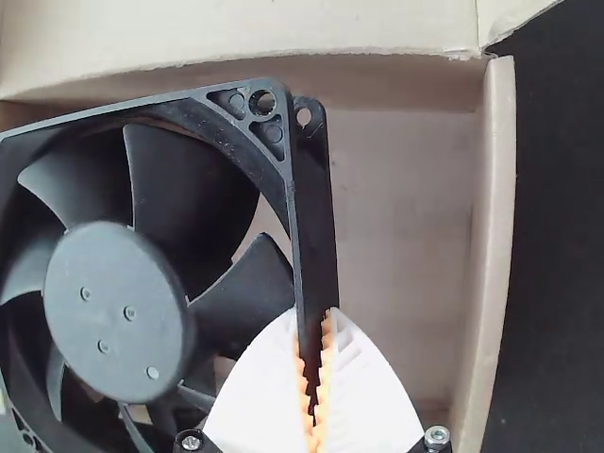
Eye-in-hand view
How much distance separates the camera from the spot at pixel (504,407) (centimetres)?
19.9 centimetres
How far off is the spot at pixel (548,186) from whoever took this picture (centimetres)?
18.9 centimetres
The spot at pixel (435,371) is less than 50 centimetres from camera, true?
yes
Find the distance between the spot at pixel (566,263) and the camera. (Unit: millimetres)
188 millimetres
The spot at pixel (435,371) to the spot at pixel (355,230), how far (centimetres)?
7.1 centimetres
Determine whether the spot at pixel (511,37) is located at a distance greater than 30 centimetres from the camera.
no
